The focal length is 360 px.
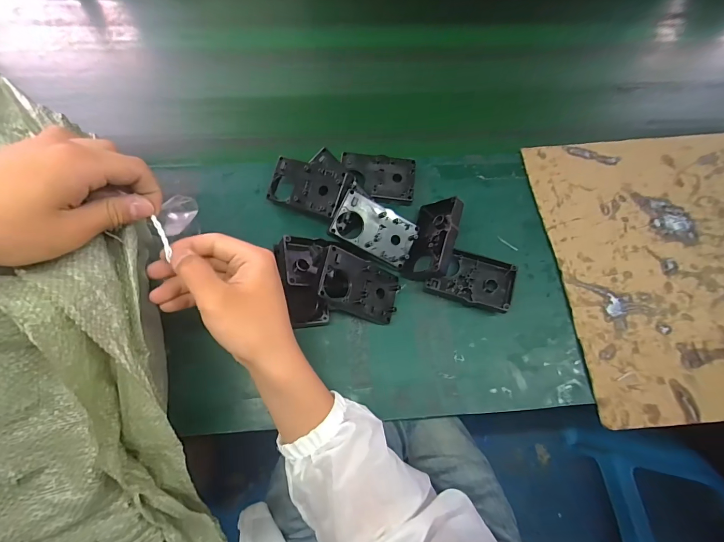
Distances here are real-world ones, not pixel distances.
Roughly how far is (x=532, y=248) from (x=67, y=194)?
482 millimetres

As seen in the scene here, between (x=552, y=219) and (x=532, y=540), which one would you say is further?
(x=532, y=540)

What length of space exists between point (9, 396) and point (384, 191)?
0.41 metres

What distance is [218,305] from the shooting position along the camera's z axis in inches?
10.47

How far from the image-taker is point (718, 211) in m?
0.53

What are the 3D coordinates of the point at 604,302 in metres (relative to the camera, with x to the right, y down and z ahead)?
(0.303, 0.039, 0.449)

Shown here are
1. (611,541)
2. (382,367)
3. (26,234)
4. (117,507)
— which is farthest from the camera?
(611,541)

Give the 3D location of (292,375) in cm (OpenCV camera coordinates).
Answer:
(-5.8, 8.7, 29.8)

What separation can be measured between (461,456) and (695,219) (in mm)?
475

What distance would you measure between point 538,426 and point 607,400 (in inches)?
32.58

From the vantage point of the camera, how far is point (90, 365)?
26.5cm

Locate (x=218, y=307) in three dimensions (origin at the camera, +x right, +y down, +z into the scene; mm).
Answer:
(-107, 27, 266)

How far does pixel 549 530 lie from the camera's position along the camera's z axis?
3.590 ft

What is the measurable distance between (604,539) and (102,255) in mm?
1418

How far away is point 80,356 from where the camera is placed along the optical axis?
253mm

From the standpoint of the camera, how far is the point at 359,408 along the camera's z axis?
353mm

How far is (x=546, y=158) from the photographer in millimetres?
526

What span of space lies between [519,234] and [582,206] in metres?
0.10

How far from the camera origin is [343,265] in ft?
1.27

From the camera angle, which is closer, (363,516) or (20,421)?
(20,421)

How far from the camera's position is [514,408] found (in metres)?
0.40

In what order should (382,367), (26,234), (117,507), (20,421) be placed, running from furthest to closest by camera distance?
(382,367), (117,507), (20,421), (26,234)

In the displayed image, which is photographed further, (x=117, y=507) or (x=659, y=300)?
(x=659, y=300)
